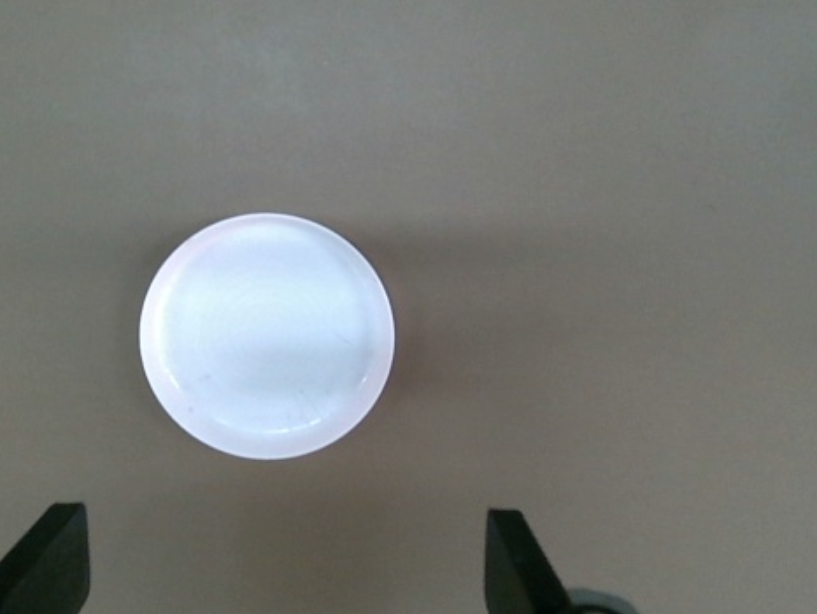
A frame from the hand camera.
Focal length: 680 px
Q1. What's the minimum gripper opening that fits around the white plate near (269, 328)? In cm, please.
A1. 18.3 cm

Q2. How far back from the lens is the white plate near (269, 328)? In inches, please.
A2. 19.9 in

